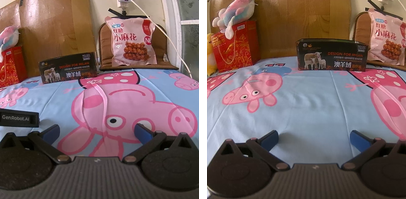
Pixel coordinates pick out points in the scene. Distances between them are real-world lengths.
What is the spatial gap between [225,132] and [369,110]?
0.807ft

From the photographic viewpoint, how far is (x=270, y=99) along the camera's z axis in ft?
0.689

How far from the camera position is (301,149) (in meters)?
0.129

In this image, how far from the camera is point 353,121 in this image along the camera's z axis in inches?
6.17

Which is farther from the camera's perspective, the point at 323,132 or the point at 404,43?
the point at 404,43

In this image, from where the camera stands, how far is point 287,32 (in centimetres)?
43.1

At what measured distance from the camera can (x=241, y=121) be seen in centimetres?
16.9

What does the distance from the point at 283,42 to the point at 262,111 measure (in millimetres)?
391

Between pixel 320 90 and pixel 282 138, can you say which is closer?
pixel 282 138

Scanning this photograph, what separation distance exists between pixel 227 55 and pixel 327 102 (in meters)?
0.455

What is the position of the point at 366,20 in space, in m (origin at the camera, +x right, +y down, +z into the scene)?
(0.249, -0.349, 0.353)

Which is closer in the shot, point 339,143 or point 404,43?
point 339,143

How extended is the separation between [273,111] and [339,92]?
128 mm

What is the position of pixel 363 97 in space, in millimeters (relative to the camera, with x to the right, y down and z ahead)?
(109, -5, 200)

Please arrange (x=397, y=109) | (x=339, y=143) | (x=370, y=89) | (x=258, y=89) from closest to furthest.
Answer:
(x=339, y=143)
(x=397, y=109)
(x=370, y=89)
(x=258, y=89)

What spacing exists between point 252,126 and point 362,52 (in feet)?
1.012

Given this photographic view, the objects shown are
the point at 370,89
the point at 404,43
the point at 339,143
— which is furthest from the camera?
the point at 404,43

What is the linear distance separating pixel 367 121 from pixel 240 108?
0.227 meters

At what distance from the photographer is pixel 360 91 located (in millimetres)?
213

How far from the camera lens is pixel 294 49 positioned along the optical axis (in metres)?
0.478

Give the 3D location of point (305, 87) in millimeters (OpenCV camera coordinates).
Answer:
(-2, -26, 236)

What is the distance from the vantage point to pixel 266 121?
0.547 feet

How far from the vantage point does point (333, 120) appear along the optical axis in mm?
162
